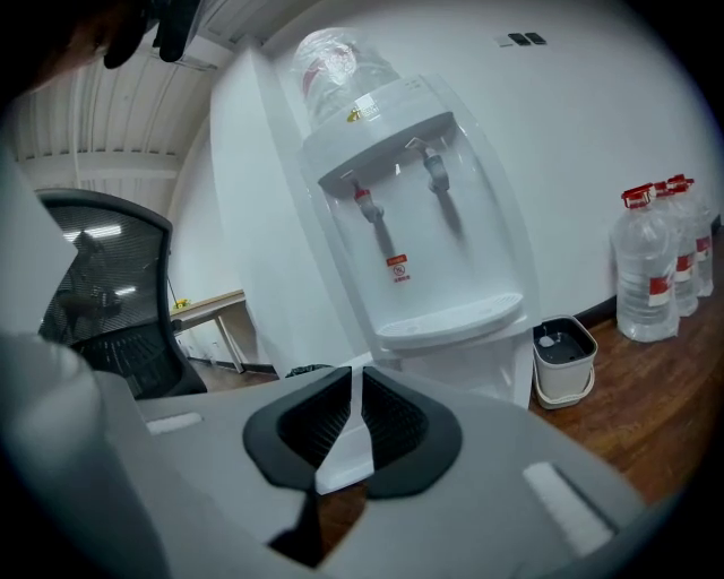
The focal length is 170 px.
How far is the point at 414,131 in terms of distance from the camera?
194 millimetres

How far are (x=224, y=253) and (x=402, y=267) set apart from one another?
1.315 m

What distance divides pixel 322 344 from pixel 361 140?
1.961ft

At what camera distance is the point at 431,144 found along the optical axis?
8.18 inches

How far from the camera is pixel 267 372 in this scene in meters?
1.416

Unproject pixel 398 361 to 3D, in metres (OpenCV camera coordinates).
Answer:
(0.069, 0.137, 0.289)

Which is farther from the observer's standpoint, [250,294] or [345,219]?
[250,294]

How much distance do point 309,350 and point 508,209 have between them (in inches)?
27.86

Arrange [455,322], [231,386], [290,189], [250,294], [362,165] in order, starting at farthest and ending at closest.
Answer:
[231,386]
[250,294]
[290,189]
[362,165]
[455,322]

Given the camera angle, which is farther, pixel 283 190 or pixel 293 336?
pixel 293 336

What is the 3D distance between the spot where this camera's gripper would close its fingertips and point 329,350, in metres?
0.527

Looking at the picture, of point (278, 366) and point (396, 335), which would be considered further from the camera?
point (278, 366)

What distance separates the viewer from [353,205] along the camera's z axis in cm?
27.9

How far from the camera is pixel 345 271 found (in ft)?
0.932

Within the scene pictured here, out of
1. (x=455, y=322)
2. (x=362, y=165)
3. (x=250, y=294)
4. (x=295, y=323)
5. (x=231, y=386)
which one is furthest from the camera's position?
(x=231, y=386)

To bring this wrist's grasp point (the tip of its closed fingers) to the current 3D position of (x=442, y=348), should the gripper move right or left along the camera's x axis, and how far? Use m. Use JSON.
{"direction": "right", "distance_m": 0.135}

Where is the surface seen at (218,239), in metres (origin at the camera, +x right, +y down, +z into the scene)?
(-1.063, -0.347, 1.040)

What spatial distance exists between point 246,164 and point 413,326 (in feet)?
3.011

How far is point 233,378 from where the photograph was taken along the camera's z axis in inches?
58.40

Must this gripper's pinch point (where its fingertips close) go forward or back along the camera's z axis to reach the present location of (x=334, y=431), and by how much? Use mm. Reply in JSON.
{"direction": "back", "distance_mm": 25}

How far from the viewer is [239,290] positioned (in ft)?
3.417

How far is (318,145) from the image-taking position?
0.243 meters

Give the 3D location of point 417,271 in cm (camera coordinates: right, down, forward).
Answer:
(9.2, -2.2, 26.7)

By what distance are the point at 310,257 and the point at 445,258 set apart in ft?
1.365

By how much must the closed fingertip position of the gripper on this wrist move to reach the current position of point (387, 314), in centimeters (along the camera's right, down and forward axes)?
(5.4, 0.0, 19.1)

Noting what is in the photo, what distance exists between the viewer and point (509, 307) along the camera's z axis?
186 mm

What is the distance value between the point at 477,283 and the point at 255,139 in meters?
0.958
